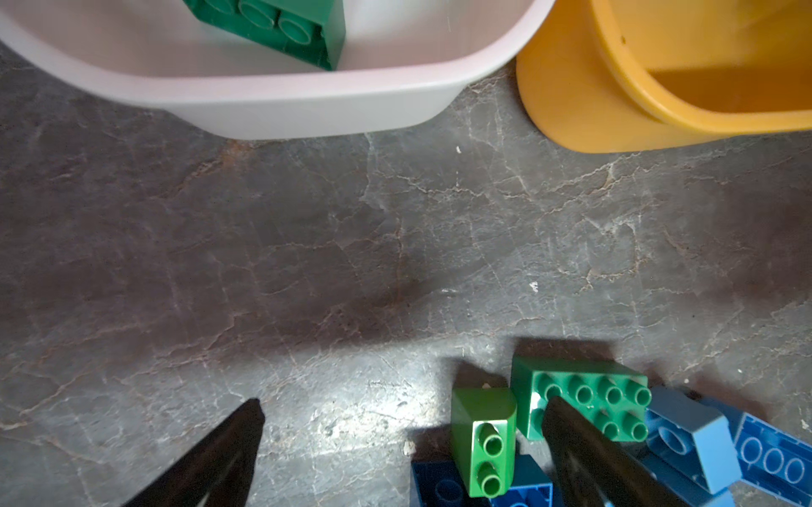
1. If you had to nudge the dark blue lego seen at (689, 432) into the gripper's reach, which direction, left or right, in the camera frame would you nudge it?
left
2. For someone standing behind the camera and looking the same way, is the white container seen at (136, 51) to their right or left?
left
3. If the dark blue lego seen at (689, 432) were knocked straight sideways toward the farther of the photo's left and right edges, which edge would it head for, left or right?
left
